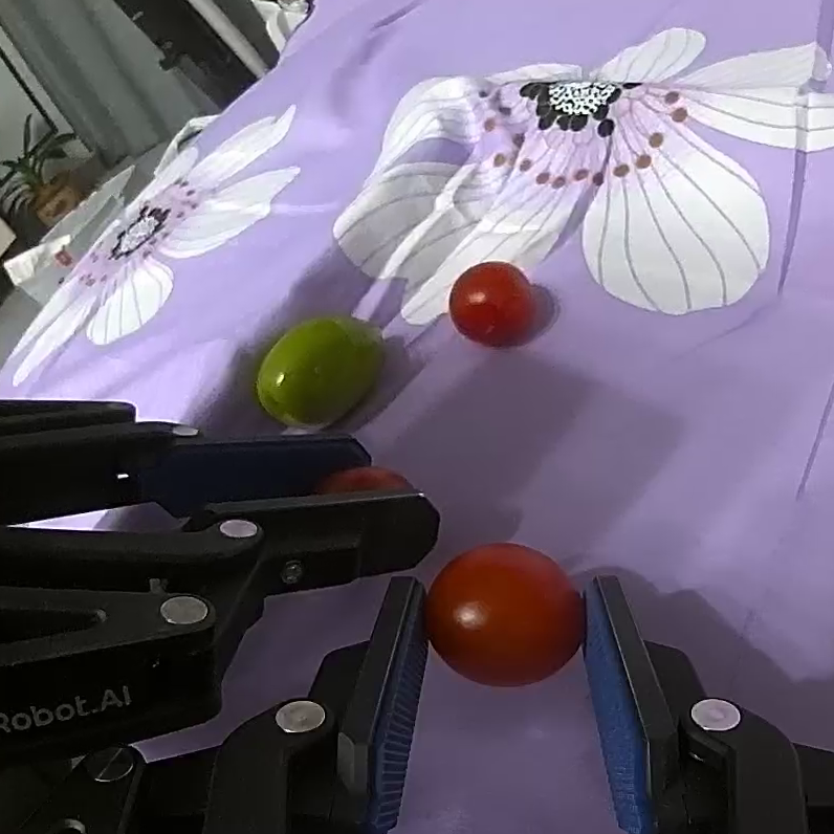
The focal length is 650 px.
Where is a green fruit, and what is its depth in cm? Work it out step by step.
Location: (319, 369)
Opposite edges: (273, 416), (366, 323)
Span in pixels = √((366 - 273)² + (416 - 323)²) = 132 px
Real span ≈ 4.2 cm
Depth = focal length × real span / span in pixels = 650 × 4.2 / 132 = 20.7 cm
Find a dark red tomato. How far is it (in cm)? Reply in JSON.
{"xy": [505, 615], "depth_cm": 10.8}
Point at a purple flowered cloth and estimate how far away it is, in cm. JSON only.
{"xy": [667, 5], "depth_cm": 34.3}
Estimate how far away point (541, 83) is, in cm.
25.3
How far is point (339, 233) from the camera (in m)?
0.23
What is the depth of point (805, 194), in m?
0.20
